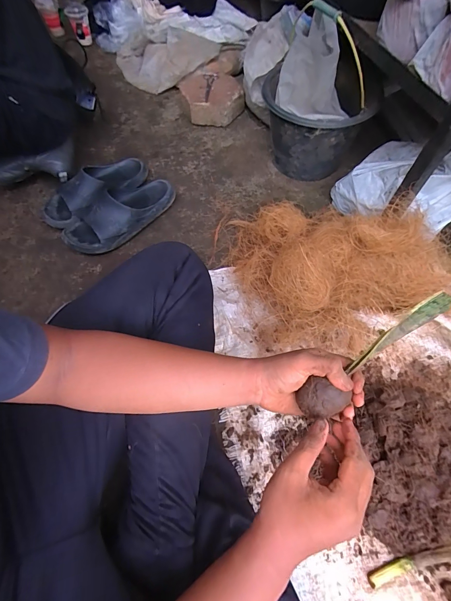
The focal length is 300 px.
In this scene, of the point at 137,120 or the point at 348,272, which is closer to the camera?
the point at 348,272

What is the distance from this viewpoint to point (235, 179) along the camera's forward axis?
33.72 inches

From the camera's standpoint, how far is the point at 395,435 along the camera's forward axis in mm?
485

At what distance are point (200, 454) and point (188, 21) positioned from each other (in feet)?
4.778

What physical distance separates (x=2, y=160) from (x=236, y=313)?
708mm

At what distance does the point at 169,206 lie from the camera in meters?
0.801

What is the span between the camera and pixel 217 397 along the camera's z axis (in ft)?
1.226

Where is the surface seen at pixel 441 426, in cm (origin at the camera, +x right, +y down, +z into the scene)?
(37.8, 22.1, 52.1)

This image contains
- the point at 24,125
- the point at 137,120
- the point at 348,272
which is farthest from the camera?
the point at 137,120

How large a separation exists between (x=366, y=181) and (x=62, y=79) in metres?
0.763

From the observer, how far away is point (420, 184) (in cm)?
55.6

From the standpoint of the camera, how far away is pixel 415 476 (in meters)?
0.468

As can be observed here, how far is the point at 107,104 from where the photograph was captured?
3.570ft

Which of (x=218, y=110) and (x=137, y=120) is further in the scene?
(x=137, y=120)

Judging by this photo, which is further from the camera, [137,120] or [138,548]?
[137,120]

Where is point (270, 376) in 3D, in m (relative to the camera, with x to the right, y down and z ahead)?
(0.055, 0.093, 0.363)

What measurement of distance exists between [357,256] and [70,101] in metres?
0.852

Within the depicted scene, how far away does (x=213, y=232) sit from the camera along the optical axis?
768 millimetres

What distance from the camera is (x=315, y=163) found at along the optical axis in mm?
782

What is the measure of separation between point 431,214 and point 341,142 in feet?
0.885

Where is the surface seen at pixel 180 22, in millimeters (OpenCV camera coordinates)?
(-174, -1067, 1127)

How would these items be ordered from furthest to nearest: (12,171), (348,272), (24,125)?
(12,171) → (24,125) → (348,272)

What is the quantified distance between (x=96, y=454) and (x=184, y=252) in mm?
311
